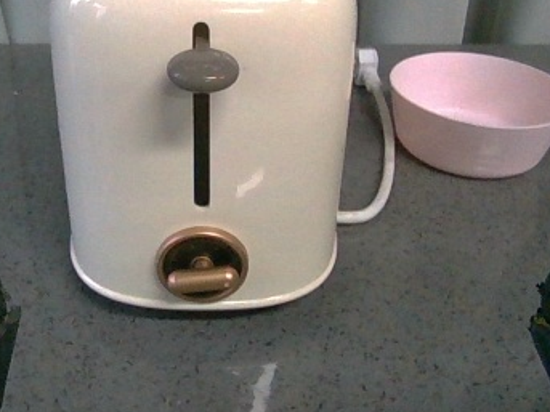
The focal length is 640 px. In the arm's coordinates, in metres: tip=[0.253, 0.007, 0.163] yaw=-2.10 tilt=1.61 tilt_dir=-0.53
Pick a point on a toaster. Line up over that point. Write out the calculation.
Toaster: pixel (201, 111)
Going straight down, the gripper lands: below the picture
Offset right in the picture ≈ -0.010 m
Offset up in the picture ≈ 0.133 m
Picture right, in the arm's axes = (cos(yaw), sin(yaw)) = (cos(-2.10), sin(-2.10)) = (-0.505, -0.863)
Picture up, in the arm's axes = (-sin(yaw), cos(yaw)) = (0.863, -0.505)
Move = offset right × picture right + offset up × picture up = -0.010 × (-0.505, -0.863) + 0.133 × (0.863, -0.505) = (0.120, -0.059) m
Goal = tip + move = (0.253, 0.007) + (0.120, -0.059) = (0.373, -0.052) m
Length of the move = √(0.120² + (-0.059)²) = 0.134 m
Lined up before the move (within 0.02 m)? 0.134 ≥ 0.02, so no
